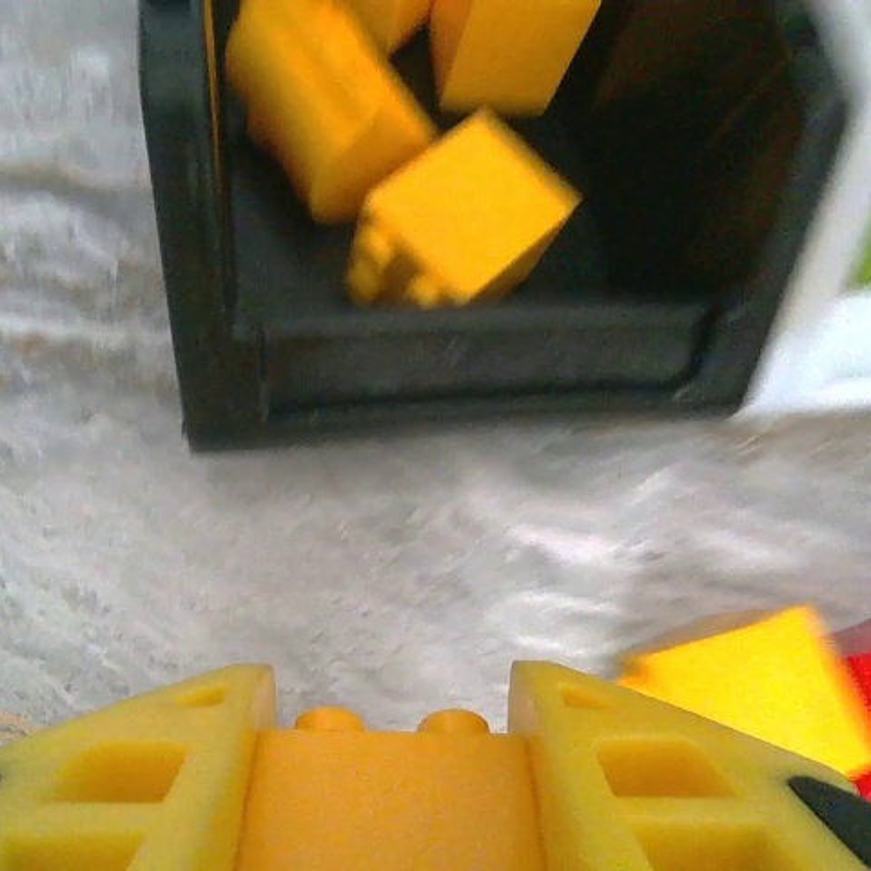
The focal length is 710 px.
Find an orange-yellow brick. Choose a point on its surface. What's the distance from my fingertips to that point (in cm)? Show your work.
Where the fingertips would meet: at (389, 704), depth ≈ 9.3 cm
Orange-yellow brick: at (380, 806), depth ≈ 7.2 cm
Ahead = object depth - fingertip depth = 7.2 - 9.3 = -2.1 cm
Right of the fingertips ≈ -0.1 cm
Down from the fingertips ≈ 0.3 cm
Total distance = √(ahead² + right² + down²) = √((-2.1)² + (-0.1)² + 0.3²) = 2.1 cm
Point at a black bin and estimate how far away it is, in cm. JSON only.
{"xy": [479, 347], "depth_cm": 14.1}
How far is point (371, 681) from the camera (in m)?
0.15
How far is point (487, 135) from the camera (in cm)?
16.3
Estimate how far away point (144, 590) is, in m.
0.15
